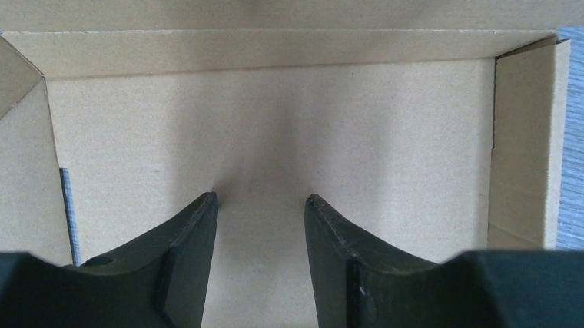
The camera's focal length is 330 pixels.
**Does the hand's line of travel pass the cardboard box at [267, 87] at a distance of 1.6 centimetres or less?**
no

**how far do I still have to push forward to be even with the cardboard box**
3.3 centimetres or so.

